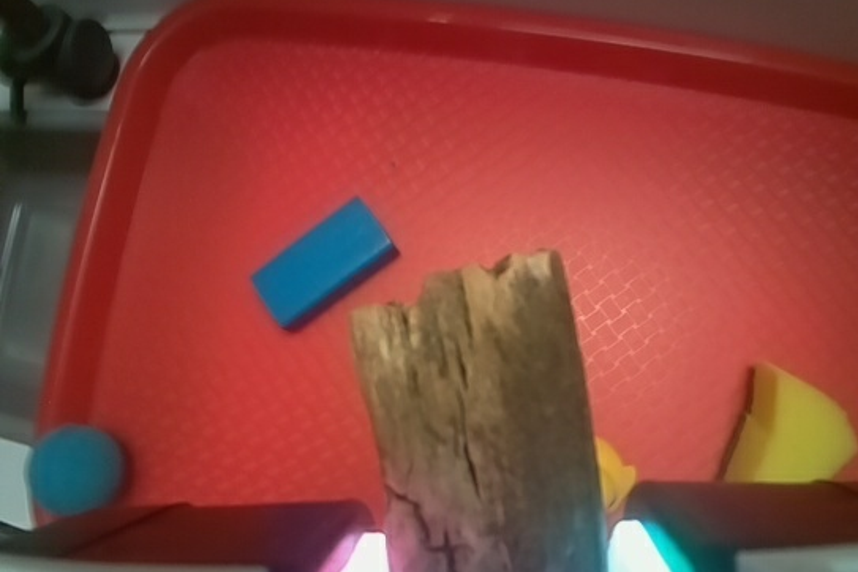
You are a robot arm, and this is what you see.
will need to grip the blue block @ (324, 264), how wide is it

About 1.3 inches across.

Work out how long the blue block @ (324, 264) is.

Around 2.5 inches, longest side.

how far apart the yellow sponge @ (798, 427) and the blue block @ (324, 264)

Around 7.9 inches, point to point.

